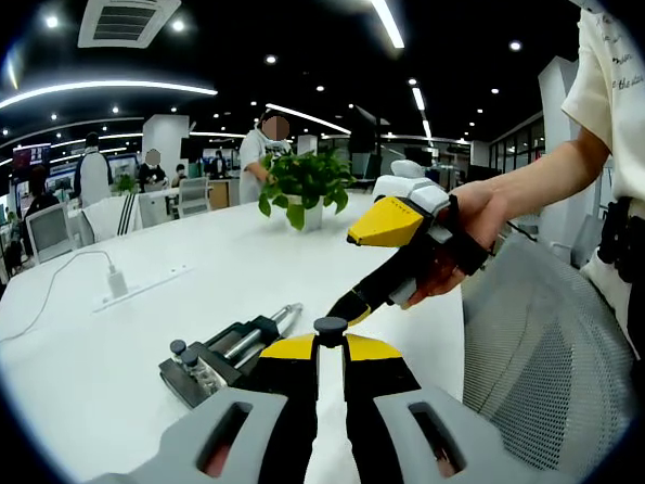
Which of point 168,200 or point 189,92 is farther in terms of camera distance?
point 189,92

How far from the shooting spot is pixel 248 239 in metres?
0.714

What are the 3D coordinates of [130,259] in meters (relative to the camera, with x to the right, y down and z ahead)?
(-0.571, 0.056, 0.505)

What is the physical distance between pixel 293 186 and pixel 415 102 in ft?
16.915

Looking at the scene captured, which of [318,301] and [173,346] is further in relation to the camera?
[318,301]

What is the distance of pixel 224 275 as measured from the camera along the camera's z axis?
0.469m

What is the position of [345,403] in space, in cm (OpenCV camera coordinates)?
(2.3, 16.7, 19.5)

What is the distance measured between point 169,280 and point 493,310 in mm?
619

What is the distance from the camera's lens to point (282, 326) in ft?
1.053

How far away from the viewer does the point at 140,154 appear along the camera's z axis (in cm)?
395.7

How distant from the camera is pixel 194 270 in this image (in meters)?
0.479

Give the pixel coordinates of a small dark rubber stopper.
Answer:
(331, 329)

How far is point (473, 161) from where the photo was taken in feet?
15.653

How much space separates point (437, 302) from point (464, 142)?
626.2cm

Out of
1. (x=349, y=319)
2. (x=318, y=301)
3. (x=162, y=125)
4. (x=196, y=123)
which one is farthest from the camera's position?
(x=196, y=123)

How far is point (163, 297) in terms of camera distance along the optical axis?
0.357 metres

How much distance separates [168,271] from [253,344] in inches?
14.37

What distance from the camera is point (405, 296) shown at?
0.617 feet
